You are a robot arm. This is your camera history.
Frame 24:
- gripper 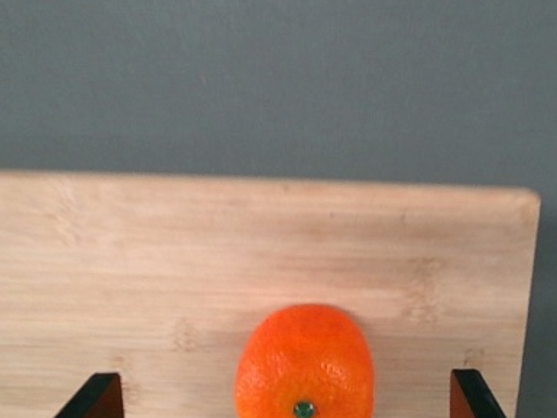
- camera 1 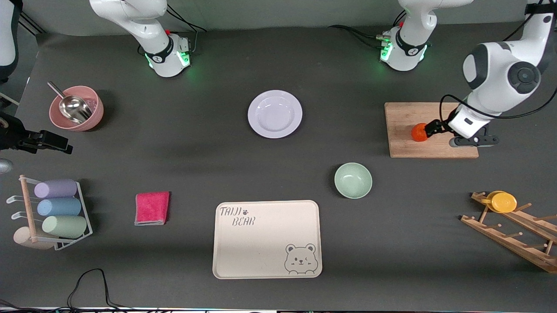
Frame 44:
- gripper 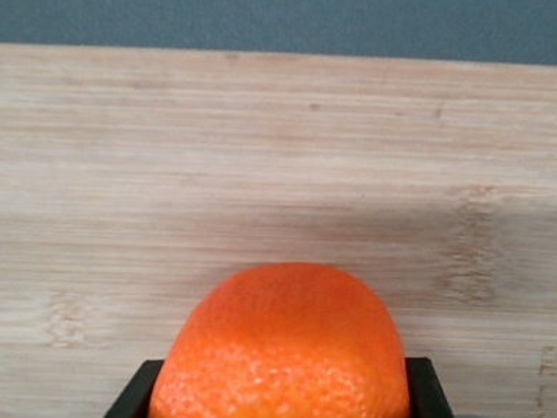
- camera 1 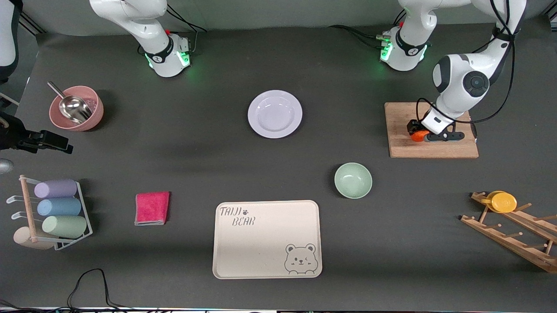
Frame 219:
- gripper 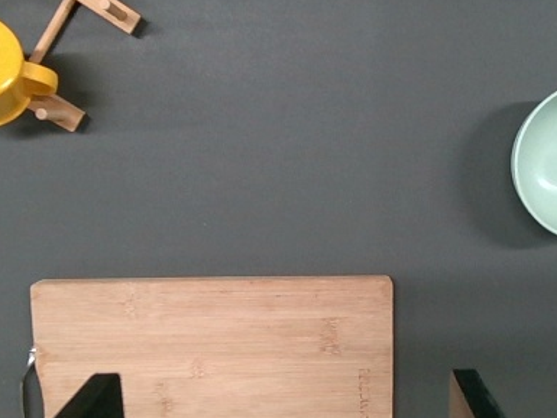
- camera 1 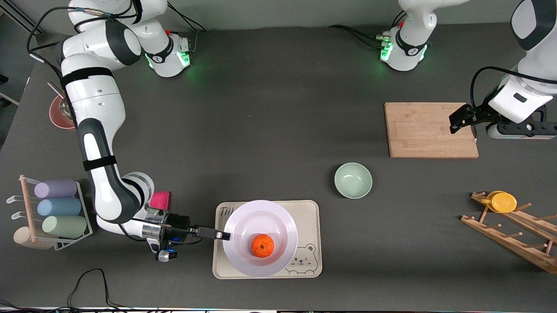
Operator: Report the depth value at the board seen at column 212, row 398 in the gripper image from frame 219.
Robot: 0.532 metres
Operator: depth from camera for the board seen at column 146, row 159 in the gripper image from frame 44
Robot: 0.166 metres
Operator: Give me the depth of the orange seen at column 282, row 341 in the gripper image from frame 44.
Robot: 0.123 metres
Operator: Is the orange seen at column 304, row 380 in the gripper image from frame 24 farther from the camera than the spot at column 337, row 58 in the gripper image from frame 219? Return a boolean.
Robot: False
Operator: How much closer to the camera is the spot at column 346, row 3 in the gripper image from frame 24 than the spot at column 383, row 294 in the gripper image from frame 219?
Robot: 0.238 metres
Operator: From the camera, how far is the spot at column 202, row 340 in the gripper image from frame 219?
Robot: 0.526 metres
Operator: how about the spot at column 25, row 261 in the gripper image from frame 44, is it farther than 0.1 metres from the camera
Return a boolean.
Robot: True
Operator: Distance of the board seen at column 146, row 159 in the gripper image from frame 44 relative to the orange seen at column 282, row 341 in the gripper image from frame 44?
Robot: 0.073 metres
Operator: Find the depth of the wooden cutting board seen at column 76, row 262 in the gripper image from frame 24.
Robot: 0.298 metres
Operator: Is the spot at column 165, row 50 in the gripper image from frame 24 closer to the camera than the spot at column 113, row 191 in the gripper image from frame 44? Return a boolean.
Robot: False
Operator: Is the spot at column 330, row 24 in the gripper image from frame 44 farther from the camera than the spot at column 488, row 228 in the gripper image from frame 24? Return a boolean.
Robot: False
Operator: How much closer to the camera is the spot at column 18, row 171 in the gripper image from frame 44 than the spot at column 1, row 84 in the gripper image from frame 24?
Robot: 0.121 metres
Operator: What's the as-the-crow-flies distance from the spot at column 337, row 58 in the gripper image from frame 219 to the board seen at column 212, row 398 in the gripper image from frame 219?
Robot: 0.333 metres
